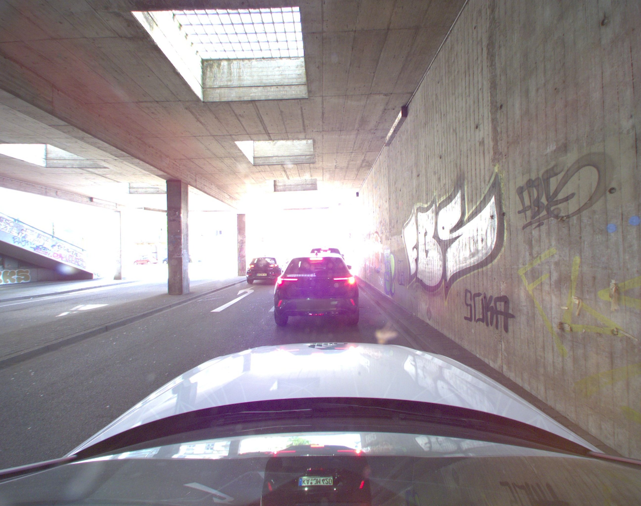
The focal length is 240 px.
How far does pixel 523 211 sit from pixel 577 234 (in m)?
0.58

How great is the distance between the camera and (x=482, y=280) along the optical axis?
10.2 feet

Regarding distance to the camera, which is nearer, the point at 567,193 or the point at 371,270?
the point at 567,193

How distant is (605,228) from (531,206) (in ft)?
2.22

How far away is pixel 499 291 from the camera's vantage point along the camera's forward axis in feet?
9.20

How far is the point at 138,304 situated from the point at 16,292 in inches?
366

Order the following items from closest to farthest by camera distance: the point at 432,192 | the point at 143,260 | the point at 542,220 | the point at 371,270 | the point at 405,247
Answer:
the point at 542,220
the point at 432,192
the point at 405,247
the point at 371,270
the point at 143,260

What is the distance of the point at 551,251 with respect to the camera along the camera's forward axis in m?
2.18

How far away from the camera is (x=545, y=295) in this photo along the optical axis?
2.23 meters

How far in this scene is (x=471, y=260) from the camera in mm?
3358

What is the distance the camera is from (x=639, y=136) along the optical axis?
156cm

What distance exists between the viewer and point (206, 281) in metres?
13.7

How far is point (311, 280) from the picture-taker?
467 centimetres

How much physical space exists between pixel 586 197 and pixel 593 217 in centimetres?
17

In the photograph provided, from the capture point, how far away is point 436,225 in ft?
14.2

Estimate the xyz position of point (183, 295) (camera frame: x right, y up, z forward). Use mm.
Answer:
(-4896, -1501, 8289)

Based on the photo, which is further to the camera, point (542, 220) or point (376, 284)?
point (376, 284)

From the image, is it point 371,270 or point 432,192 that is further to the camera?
point 371,270

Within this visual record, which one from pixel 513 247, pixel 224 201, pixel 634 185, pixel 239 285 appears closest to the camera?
pixel 634 185

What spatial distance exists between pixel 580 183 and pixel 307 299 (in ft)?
12.9

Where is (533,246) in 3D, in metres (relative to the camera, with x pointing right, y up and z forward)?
(2.05, 0.05, 2.35)

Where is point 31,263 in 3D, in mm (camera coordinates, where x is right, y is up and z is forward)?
(-16780, -674, 13705)

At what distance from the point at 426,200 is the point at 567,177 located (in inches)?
109
